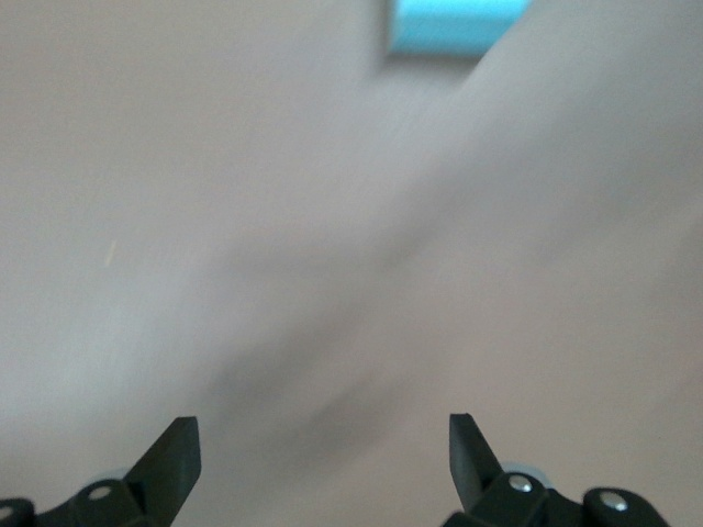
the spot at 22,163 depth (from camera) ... 26.7 cm
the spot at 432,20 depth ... 21.4 cm
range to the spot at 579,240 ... 27.4 cm
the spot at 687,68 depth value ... 25.6 cm
